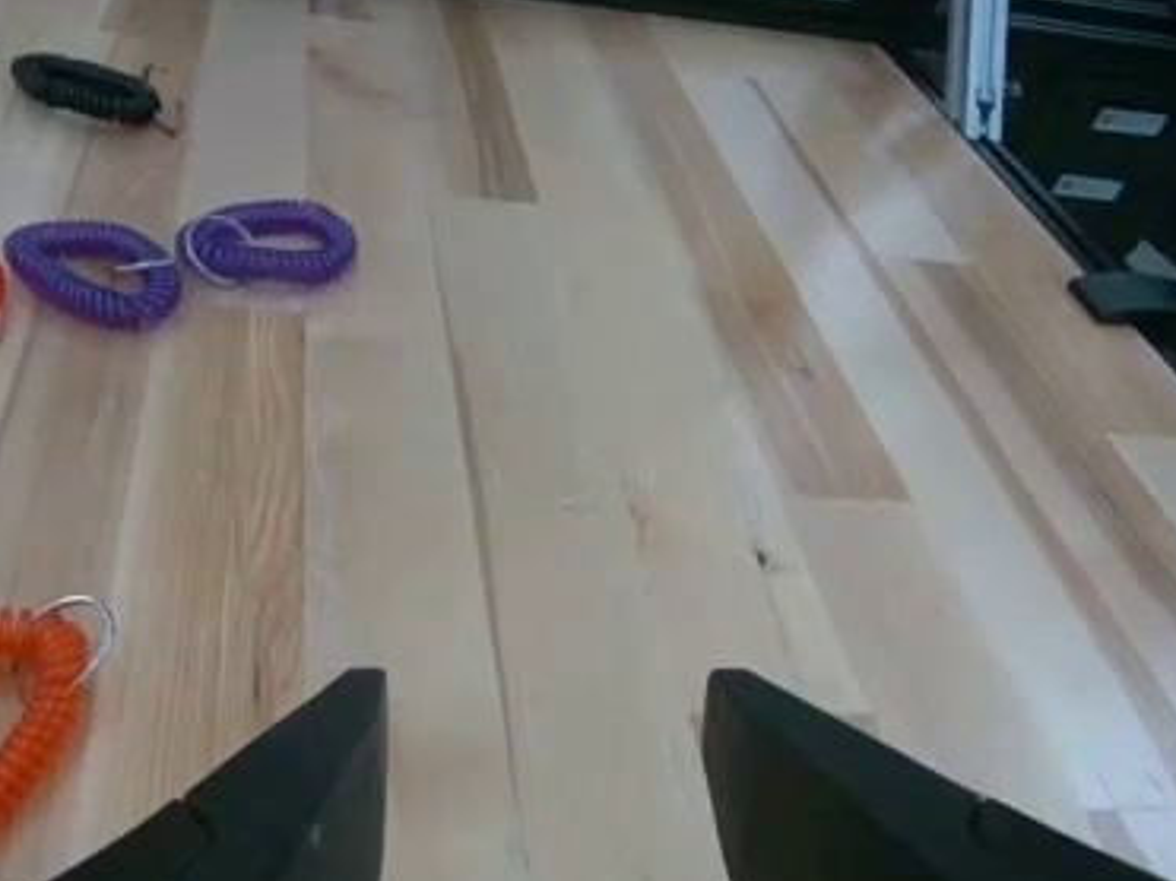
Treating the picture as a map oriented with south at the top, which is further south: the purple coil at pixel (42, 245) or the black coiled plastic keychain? The black coiled plastic keychain.
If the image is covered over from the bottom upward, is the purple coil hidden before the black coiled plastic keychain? Yes.
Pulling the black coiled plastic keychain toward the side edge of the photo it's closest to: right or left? Left.
